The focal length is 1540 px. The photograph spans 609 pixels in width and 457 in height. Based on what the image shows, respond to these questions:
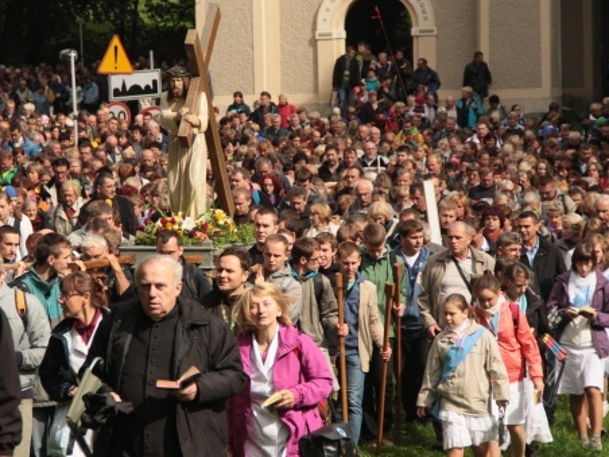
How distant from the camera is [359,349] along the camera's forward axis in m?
10.9

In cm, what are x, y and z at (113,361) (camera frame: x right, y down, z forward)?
(-86, 60, 691)

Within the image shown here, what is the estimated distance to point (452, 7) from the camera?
103 ft

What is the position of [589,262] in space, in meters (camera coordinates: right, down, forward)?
(2.10, 0.25, 11.45)

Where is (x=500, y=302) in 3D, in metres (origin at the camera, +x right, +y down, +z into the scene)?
(1.31, 0.50, 10.39)

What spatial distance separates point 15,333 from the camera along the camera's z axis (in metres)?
8.57

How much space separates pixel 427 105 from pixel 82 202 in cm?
1335

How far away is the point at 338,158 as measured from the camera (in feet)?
67.8

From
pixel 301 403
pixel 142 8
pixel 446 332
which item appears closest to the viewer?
pixel 301 403

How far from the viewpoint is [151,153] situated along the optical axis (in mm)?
19953

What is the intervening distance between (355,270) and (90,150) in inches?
418

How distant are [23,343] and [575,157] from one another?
13603 millimetres

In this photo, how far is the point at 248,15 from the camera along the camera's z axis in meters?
32.2

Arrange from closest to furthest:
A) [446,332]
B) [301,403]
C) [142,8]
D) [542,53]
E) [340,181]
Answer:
[301,403]
[446,332]
[340,181]
[542,53]
[142,8]

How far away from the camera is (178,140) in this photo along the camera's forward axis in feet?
47.3

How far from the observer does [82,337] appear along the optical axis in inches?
326

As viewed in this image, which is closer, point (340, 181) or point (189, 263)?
point (189, 263)

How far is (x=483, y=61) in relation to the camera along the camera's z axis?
100 feet

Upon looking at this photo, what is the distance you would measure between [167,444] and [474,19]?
25.5 meters

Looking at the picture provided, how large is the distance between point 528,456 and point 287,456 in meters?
3.60

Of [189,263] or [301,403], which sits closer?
[301,403]

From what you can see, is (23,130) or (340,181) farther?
(23,130)

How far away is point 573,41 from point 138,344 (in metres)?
28.4
